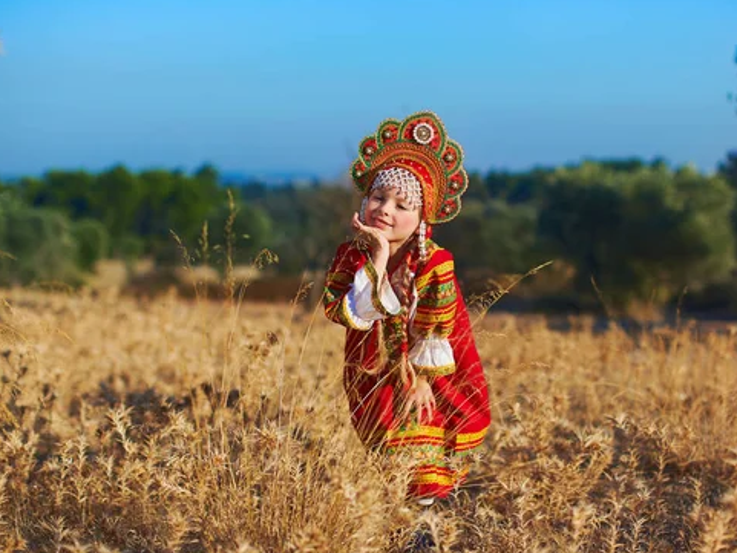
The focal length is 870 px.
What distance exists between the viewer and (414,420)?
3394 mm

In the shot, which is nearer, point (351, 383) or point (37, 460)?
point (351, 383)

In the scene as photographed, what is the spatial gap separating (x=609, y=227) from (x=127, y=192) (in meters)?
17.6

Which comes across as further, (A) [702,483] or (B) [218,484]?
(A) [702,483]

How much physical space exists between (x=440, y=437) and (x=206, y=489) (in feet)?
3.08

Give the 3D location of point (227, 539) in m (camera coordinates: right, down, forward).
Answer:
(-0.48, 0.90, 2.97)

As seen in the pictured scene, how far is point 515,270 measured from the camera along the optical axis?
866 inches

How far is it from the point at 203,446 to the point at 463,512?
50.3 inches

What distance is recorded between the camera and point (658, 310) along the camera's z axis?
54.1 ft

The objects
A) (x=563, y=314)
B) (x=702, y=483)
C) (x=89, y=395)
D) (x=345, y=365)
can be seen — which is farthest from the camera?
(x=563, y=314)

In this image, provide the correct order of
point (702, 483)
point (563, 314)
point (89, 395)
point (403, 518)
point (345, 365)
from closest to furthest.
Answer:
point (403, 518) → point (345, 365) → point (702, 483) → point (89, 395) → point (563, 314)

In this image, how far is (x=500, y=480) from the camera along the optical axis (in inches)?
144

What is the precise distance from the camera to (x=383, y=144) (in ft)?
11.4

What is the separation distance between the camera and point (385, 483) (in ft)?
9.57

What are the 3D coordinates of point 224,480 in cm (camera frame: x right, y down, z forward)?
(-53, 75, 322)

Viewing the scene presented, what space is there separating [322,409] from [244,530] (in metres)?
0.82

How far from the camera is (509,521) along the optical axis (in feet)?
11.0

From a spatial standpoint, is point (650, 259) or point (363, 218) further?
point (650, 259)

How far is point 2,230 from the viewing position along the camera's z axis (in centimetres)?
1531

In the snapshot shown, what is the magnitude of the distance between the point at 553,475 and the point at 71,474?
80.1 inches

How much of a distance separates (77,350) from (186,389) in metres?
1.84

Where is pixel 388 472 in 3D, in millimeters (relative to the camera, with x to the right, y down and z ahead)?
(73, 714, 3166)

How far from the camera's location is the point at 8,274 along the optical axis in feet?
55.4
